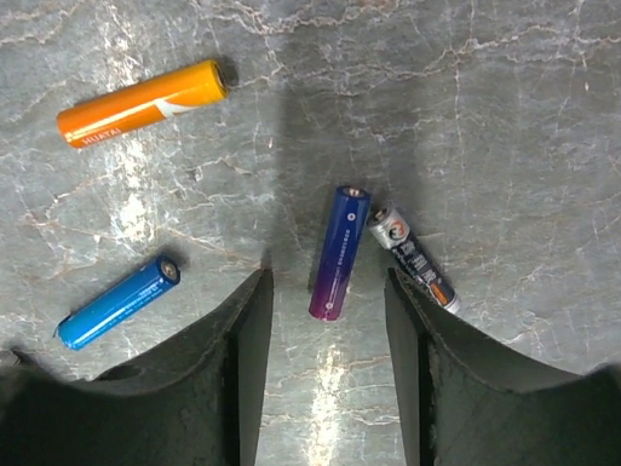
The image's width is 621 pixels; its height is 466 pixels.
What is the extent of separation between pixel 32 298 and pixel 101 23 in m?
0.089

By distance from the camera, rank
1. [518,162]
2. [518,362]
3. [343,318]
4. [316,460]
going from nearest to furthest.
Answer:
[518,362] → [518,162] → [343,318] → [316,460]

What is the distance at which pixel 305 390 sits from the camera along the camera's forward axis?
0.176 m

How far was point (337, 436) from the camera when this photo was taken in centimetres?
18.8

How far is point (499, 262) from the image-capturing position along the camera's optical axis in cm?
15.3

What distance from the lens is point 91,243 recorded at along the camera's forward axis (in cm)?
14.7

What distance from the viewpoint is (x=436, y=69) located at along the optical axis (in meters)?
0.125

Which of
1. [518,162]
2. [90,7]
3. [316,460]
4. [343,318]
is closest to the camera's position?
[90,7]

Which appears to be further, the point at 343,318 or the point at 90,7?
the point at 343,318

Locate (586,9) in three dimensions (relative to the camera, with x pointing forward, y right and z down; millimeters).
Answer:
(118, 73, -59)

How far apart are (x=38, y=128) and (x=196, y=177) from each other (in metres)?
0.044

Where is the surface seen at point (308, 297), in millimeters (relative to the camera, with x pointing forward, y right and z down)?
(157, -1, 21)

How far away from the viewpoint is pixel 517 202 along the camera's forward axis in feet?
0.470

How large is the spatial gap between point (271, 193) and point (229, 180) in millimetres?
13

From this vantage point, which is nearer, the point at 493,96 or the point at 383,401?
the point at 493,96

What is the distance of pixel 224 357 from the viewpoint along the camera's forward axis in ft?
0.278

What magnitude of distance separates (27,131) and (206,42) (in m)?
0.055

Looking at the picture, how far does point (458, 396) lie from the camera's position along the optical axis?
0.210 ft

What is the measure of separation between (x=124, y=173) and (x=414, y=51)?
0.287ft

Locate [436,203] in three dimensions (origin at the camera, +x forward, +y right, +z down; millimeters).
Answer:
(143, 39, -9)

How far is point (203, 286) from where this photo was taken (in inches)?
6.08

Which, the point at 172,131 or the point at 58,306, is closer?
the point at 172,131

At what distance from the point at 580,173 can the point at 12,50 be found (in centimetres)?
16.1
